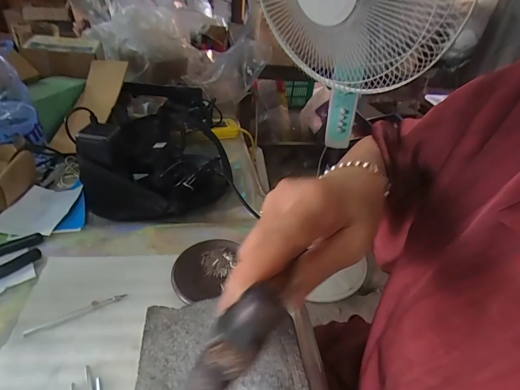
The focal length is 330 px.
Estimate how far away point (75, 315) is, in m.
0.38
